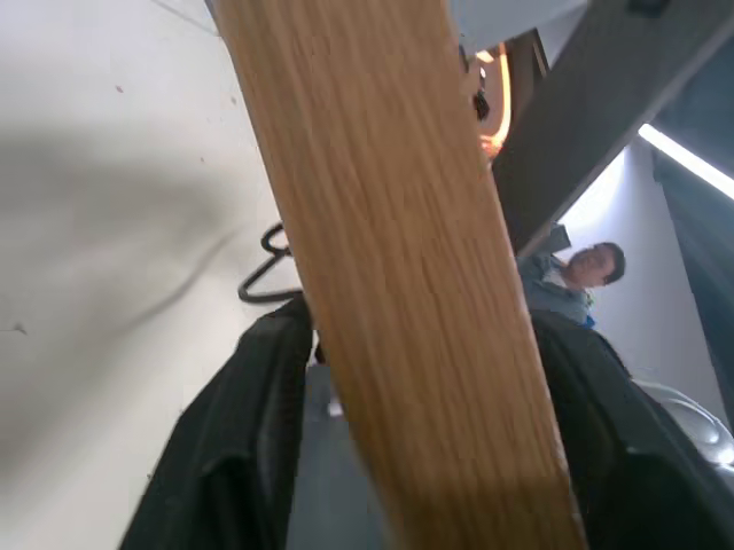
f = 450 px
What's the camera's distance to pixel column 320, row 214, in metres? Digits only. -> 0.079
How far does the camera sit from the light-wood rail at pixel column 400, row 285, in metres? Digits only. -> 0.076
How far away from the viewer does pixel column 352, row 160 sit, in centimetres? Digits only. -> 7.8
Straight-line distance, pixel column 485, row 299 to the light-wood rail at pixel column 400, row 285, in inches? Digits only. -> 0.6
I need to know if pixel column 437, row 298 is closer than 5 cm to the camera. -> no
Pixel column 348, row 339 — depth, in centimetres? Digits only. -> 7.8
